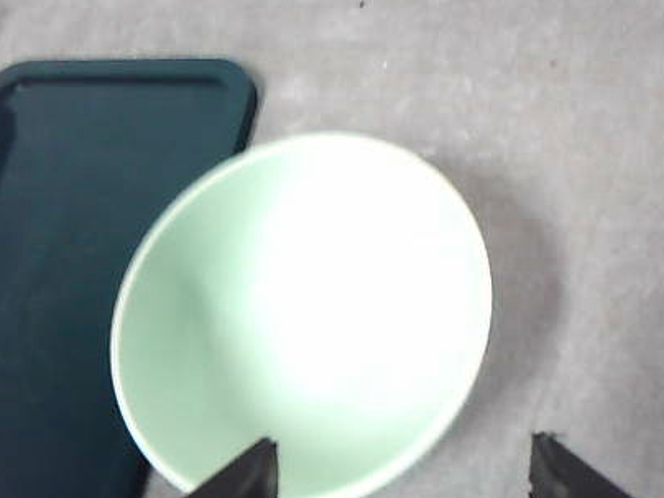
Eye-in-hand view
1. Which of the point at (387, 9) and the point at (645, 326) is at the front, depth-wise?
the point at (645, 326)
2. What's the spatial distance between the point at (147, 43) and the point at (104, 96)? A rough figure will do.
4 centimeters
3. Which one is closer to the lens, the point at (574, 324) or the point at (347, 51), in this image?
the point at (574, 324)
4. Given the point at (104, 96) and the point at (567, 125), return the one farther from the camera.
the point at (104, 96)
